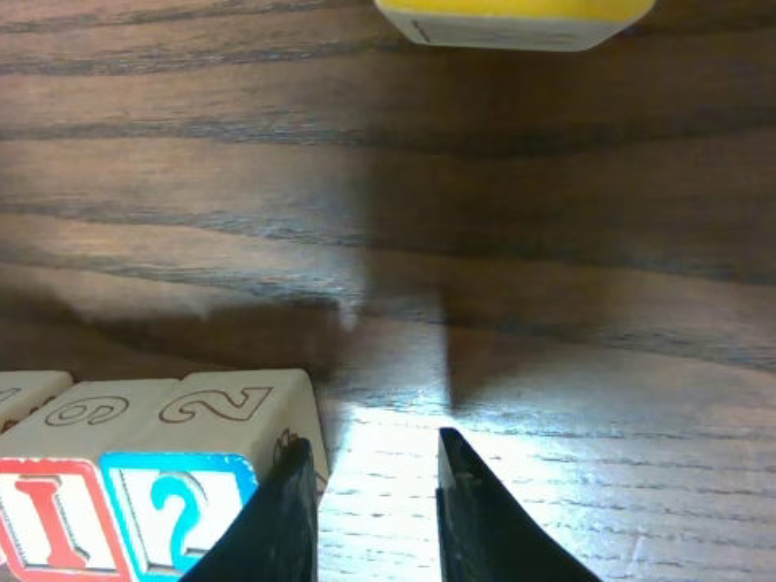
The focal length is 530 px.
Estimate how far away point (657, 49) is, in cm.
7.9
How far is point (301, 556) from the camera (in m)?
0.080
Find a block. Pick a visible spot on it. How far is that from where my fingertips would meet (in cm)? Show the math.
Where the fingertips would meet: pixel (359, 481), depth ~ 9.5 cm
Block: pixel (183, 471), depth ~ 8.8 cm
Ahead = object depth - fingertip depth = 8.8 - 9.5 = -0.7 cm
Right of the fingertips ~ -3.0 cm
Down from the fingertips ~ -0.4 cm
Distance = sqrt(ahead**2 + right**2 + down**2) = sqrt((-0.7)**2 + (-3.0)**2 + (-0.4)**2) = 3.1 cm
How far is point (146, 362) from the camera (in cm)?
11.9
